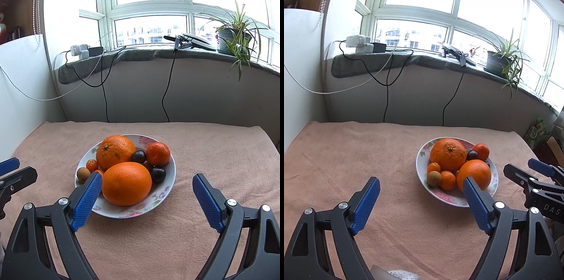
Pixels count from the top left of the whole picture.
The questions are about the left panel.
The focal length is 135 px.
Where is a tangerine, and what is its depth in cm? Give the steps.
Location: (158, 153)
Edge pixels: (156, 141), (160, 166)
Apparent size = √((160 - 156)² + (166 - 141)²) = 25 px
True size ≈ 4.1 cm
Depth = focal length · true size / apparent size = 135 · 4.1 / 25 = 22.1 cm
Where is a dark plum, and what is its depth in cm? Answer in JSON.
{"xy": [139, 156], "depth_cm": 21.4}
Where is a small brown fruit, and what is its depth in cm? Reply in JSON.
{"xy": [83, 174], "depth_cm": 20.1}
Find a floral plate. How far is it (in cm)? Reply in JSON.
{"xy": [163, 193], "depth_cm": 18.5}
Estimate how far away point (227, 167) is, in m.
0.23
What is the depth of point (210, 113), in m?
0.47
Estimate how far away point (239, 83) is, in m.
0.38
